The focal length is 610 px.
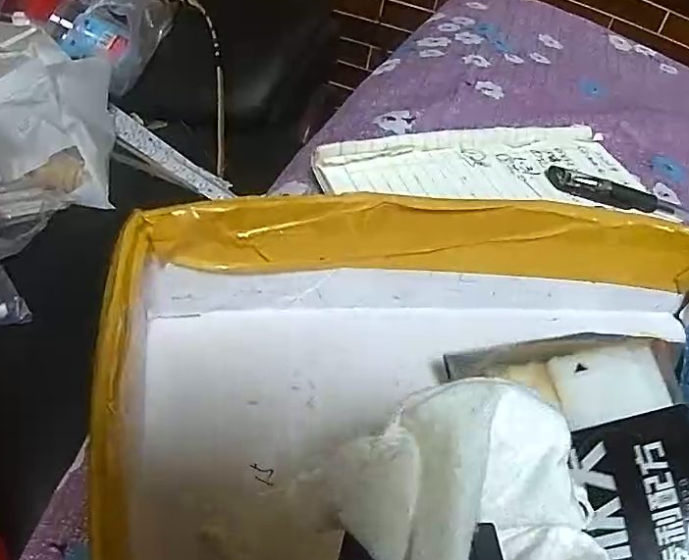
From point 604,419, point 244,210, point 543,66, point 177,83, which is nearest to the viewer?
point 604,419

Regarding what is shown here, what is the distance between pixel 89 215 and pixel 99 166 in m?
0.070

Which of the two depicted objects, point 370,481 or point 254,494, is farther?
point 254,494

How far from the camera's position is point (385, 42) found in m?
1.095

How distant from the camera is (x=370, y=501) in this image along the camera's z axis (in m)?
0.101

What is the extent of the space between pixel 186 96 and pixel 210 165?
0.384 ft

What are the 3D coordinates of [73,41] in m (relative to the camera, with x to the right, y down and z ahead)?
(-0.389, -0.352, 0.759)

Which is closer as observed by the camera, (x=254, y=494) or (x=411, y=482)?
(x=411, y=482)

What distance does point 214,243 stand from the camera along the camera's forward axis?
0.567ft

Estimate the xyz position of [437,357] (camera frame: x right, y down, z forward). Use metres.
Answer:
(0.030, 0.025, 0.192)

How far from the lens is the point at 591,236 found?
0.203 metres

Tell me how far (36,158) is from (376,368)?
0.674m

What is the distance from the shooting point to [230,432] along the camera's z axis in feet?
0.535

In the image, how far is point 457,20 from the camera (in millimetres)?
449

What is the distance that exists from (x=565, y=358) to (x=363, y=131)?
0.173m

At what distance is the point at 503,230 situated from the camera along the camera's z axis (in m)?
0.197

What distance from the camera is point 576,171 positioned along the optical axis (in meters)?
0.295

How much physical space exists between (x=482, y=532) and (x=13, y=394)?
0.567 meters

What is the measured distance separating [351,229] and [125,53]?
791 millimetres

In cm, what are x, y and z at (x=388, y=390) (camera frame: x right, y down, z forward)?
(1.3, 3.4, 18.1)

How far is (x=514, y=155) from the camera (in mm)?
293

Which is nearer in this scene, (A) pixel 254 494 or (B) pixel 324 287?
(A) pixel 254 494

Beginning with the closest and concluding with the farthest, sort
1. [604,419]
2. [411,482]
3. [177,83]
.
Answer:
[411,482] → [604,419] → [177,83]
